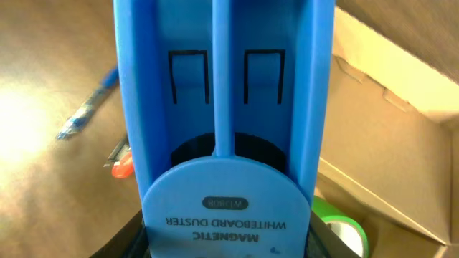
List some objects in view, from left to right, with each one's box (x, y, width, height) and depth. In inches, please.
blue pen: [57, 67, 62, 73], 11.8 in
green tape roll: [312, 196, 57, 62], 8.7 in
cardboard box: [318, 57, 141, 201], 7.9 in

